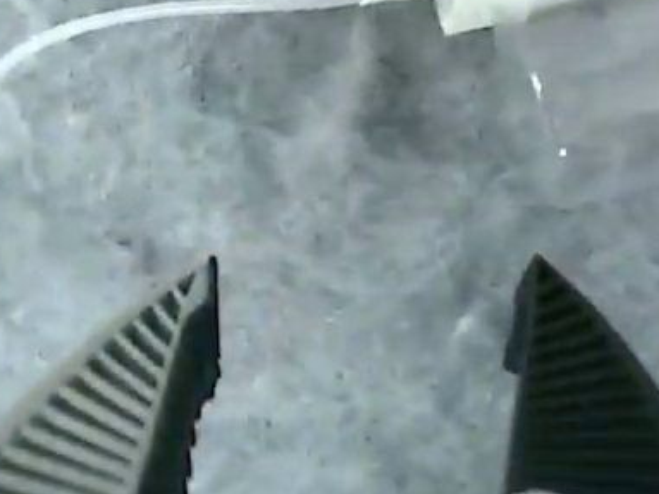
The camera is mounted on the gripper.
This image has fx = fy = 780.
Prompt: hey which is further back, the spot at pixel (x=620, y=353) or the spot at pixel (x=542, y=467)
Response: The spot at pixel (x=620, y=353)

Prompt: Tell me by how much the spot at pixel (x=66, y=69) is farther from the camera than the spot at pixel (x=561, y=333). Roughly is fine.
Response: Roughly 6 centimeters

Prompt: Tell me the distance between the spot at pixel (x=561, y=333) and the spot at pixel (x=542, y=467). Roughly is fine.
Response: Roughly 3 centimeters

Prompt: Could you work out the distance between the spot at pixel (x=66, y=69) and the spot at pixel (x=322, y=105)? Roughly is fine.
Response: Roughly 6 centimeters

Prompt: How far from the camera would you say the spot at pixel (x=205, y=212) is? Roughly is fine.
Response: Roughly 18 centimeters

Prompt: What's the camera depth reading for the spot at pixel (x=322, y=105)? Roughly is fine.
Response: Roughly 17 centimeters

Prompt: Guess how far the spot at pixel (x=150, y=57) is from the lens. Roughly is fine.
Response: Roughly 18 centimeters

